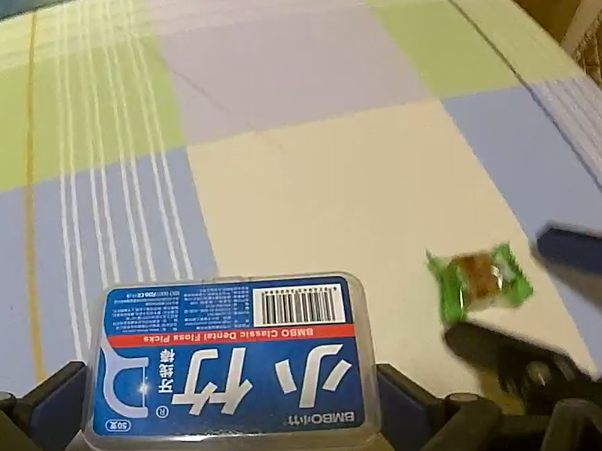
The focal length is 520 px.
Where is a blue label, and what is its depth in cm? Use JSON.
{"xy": [223, 357], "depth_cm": 13.4}
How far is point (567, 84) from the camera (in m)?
0.29
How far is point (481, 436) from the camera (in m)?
0.08
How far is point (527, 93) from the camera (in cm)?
27.7
